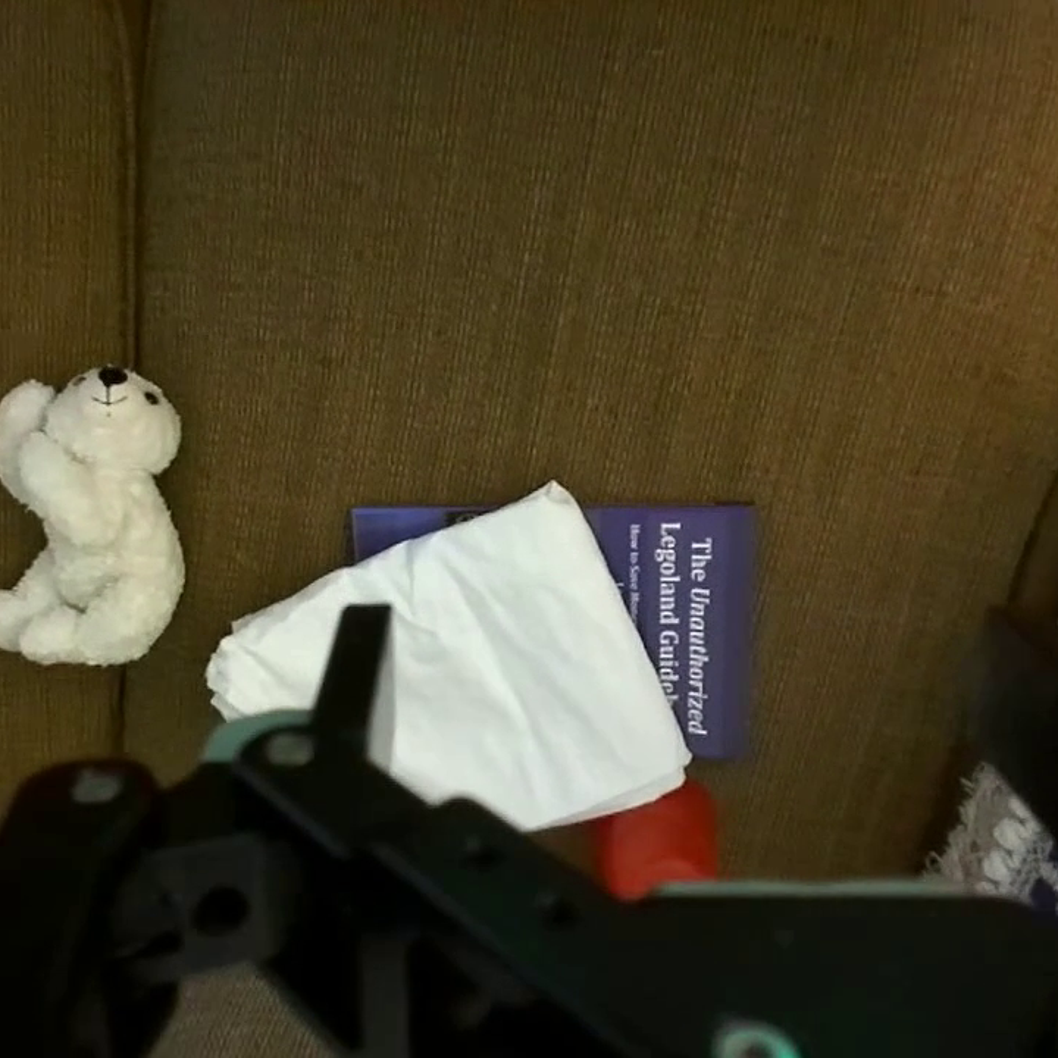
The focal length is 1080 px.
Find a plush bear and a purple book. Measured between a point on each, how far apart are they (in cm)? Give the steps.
Plush bear: at (108, 545), depth ~ 60.6 cm
Purple book: at (722, 634), depth ~ 62.2 cm
Gap across the image ~ 35.3 cm
Depth gap = 62.2 - 60.6 = 1.6 cm
Straight-line distance = sqrt(gap across the image**2 + depth gap**2) = sqrt(35.3**2 + 1.6**2) = 35.3 cm
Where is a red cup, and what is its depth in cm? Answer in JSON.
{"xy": [663, 842], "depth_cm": 62.3}
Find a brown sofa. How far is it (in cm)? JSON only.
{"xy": [629, 265], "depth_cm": 57.2}
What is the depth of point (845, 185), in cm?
55.1
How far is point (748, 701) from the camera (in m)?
0.636
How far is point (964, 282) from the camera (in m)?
0.560
